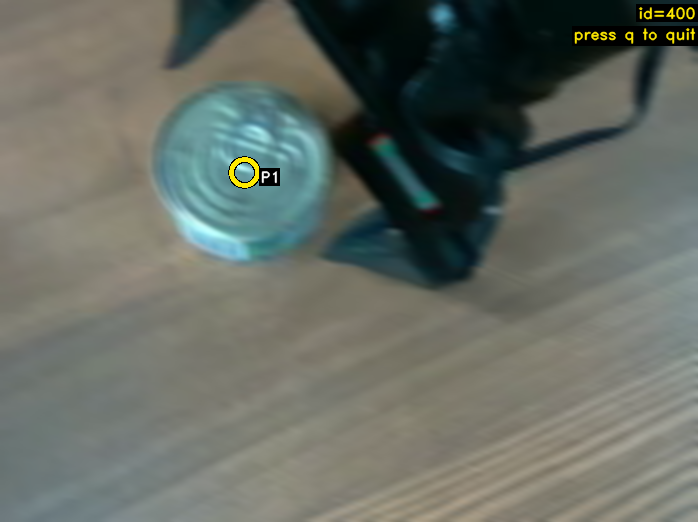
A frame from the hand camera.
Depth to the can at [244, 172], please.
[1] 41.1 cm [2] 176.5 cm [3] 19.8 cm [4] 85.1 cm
1
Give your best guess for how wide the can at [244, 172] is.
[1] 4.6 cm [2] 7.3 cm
2
